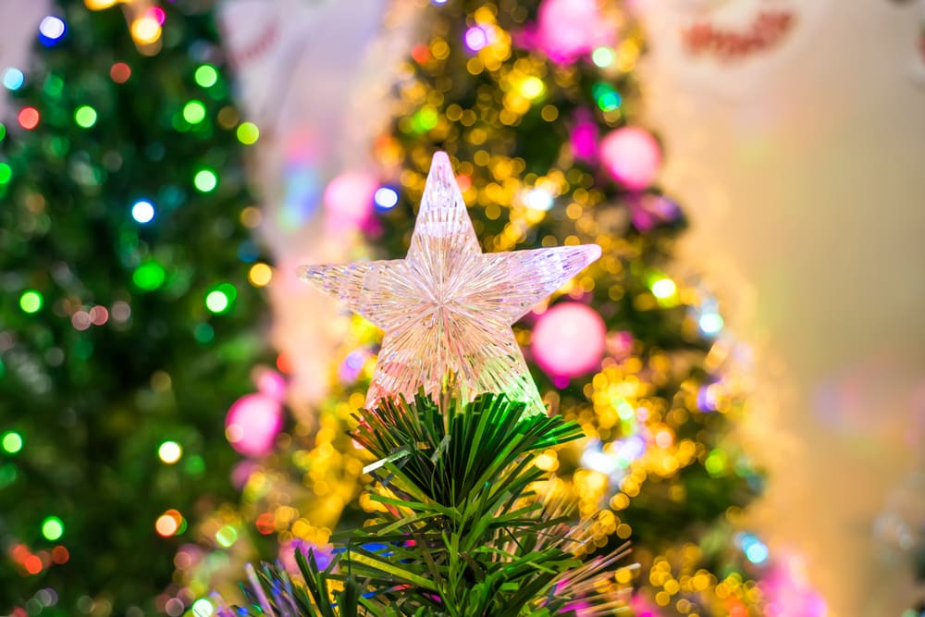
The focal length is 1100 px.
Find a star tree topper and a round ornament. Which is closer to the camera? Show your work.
Star tree topper: at (450, 302), depth ≈ 57.3 cm
Round ornament: at (569, 339), depth ≈ 105.5 cm
Comparison: 57.3 < 105.5
Closer: star tree topper
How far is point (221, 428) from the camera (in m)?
1.369
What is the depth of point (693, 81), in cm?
141.0
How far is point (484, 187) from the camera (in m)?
1.222
